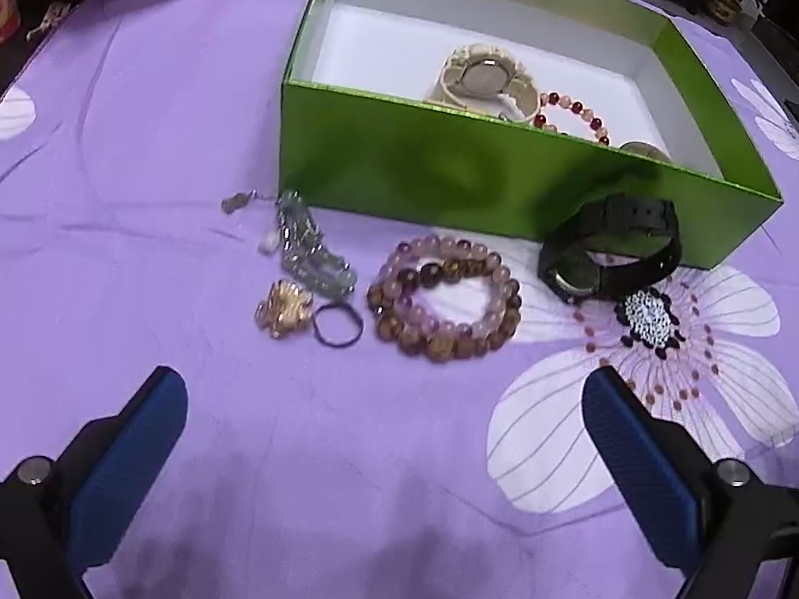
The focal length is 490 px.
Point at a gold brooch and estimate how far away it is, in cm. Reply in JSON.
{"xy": [284, 313], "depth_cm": 18.9}
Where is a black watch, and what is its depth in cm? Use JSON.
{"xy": [612, 220], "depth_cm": 20.0}
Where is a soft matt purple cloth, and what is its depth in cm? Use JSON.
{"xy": [371, 551], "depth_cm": 15.1}
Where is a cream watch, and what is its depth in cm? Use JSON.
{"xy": [476, 73], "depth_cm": 29.0}
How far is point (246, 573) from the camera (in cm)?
13.8
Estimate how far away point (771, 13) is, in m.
2.003
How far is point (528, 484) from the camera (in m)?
0.176
